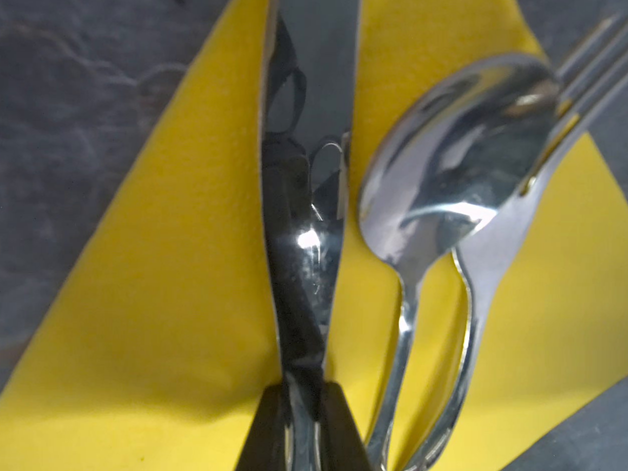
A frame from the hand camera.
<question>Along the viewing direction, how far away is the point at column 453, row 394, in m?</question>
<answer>The point at column 453, row 394 sits about 0.120 m away.</answer>
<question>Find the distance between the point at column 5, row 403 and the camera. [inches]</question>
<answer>Around 2.9 in.</answer>
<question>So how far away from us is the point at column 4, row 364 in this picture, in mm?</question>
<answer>Its depth is about 68 mm.</answer>
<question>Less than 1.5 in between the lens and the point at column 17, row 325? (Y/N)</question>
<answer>N</answer>
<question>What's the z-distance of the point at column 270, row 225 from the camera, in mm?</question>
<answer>Its depth is about 67 mm.</answer>
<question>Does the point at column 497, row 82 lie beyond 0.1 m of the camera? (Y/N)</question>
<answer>N</answer>
